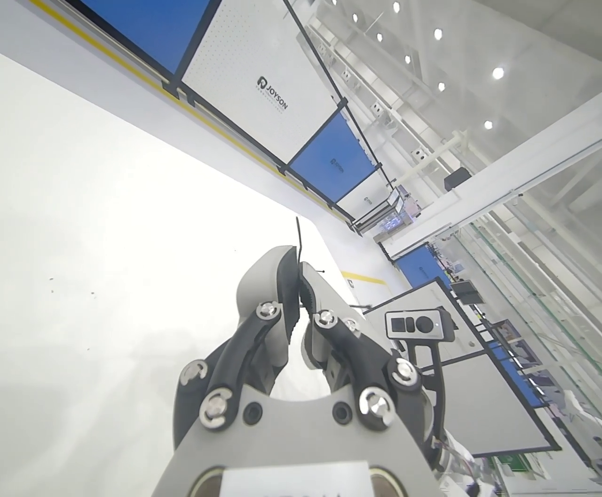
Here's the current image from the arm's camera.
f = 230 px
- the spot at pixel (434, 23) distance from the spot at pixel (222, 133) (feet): 15.9
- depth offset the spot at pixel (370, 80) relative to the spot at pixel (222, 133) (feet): 10.5
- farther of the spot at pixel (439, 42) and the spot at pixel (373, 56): spot at pixel (373, 56)
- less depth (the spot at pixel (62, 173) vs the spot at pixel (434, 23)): spot at pixel (62, 173)
